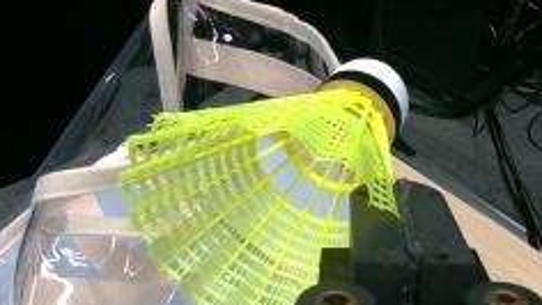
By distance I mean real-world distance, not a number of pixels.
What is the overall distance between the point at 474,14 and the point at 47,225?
1460mm

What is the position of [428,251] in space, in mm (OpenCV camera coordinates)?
(26, 16, 78)

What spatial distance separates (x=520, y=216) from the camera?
1250mm

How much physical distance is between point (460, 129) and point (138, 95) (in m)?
1.403

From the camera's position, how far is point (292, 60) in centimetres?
33.1

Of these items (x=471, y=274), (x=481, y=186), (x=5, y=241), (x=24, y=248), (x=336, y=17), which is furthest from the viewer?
(x=336, y=17)

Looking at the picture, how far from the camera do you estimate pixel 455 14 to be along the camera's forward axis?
1.502m

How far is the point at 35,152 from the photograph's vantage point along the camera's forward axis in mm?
1235

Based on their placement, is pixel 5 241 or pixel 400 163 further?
pixel 400 163

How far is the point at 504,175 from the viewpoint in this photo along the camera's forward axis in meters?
1.384

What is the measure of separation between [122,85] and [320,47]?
14.0 centimetres

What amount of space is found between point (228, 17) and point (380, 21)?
4.396 ft

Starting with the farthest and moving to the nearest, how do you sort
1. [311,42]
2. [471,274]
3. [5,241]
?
[5,241] → [311,42] → [471,274]

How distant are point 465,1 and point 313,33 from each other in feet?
4.458

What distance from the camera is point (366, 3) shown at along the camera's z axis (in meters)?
1.536

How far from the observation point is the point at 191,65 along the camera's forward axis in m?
0.355

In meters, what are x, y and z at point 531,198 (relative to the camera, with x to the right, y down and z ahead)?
(0.732, 0.126, 1.307)

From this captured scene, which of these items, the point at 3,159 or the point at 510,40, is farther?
the point at 510,40

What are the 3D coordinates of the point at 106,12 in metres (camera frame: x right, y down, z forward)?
(-0.352, -0.304, 1.190)

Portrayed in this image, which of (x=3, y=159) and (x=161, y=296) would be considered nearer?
(x=161, y=296)

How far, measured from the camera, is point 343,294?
7.1 cm

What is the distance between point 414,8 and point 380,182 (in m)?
1.614

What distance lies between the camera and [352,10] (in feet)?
5.012
